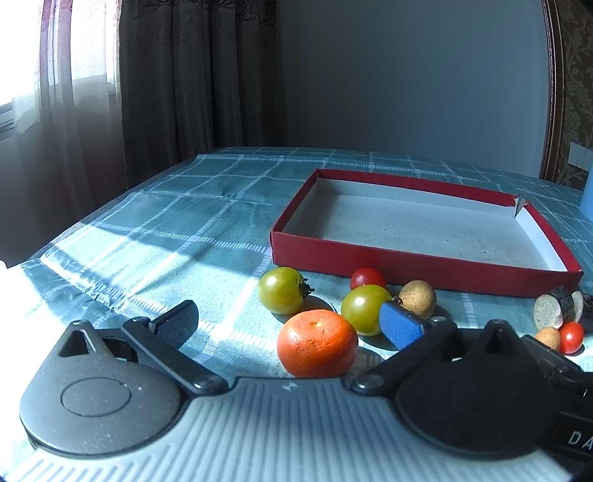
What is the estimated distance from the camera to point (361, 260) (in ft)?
0.680

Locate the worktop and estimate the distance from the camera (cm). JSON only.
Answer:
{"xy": [178, 237], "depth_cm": 28.9}

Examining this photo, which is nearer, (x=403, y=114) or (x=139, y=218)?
(x=139, y=218)

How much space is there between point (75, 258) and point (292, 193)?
0.305 metres

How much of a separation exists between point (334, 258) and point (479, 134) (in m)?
1.111

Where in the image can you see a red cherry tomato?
(368, 278)

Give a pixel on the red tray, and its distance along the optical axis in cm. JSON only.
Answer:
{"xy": [426, 265], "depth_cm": 19.3}

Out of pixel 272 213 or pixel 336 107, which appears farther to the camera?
pixel 336 107

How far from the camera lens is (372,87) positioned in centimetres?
104.8

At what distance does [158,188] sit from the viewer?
43.8cm

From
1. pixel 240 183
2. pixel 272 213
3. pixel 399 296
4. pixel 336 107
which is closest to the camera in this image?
pixel 399 296

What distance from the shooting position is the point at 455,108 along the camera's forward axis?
906 mm

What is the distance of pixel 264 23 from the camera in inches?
40.61

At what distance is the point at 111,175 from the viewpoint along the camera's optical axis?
2.257ft

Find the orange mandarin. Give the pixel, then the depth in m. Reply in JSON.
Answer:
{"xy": [317, 343], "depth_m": 0.131}

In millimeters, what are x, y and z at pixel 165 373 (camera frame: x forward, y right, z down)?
(66, -35, 39)

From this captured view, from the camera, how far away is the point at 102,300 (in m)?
0.195

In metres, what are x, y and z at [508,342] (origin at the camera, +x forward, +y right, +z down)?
(0.073, 0.081, 0.039)

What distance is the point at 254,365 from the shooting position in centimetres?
15.2

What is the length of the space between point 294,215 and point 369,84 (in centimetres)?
105.2

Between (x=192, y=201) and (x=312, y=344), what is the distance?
307 mm
